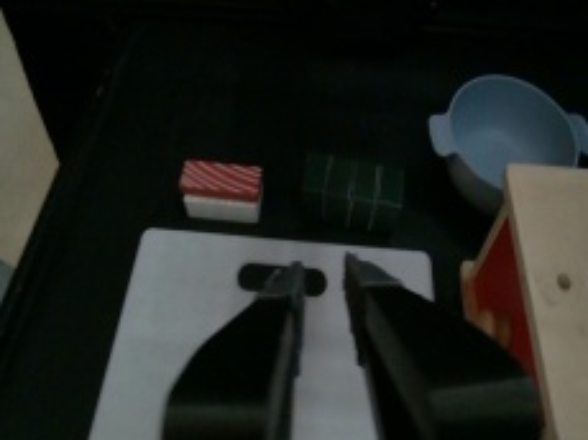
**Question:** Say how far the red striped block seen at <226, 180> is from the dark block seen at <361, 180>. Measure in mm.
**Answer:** 125 millimetres

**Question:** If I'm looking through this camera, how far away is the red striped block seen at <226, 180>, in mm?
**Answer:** 373 millimetres

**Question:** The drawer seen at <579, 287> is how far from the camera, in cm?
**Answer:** 23.7 centimetres

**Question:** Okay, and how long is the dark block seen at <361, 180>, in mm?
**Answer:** 88 millimetres

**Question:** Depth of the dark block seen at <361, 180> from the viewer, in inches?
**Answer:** 14.4 inches

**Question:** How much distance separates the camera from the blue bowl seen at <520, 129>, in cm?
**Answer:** 40.1 centimetres

